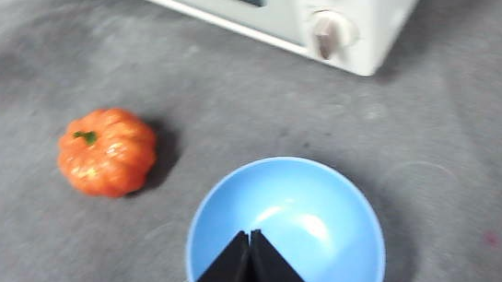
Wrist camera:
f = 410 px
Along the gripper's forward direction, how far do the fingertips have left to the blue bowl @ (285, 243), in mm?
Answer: Approx. 181 millimeters.
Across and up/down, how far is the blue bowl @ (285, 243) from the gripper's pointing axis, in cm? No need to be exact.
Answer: 3 centimeters right and 13 centimeters down.
